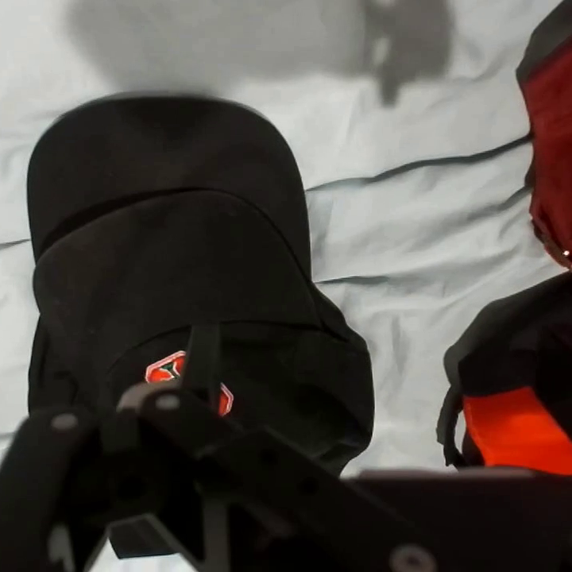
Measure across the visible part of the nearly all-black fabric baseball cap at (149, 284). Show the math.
Real size ~ 16.6 cm
Endpoints: (33, 285), (312, 283)
Size in pixels = sqrt((312 - 33)**2 + (285 - 283)**2) = 279 px
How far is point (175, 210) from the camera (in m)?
0.31
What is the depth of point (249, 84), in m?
0.31
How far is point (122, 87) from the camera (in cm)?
31.1
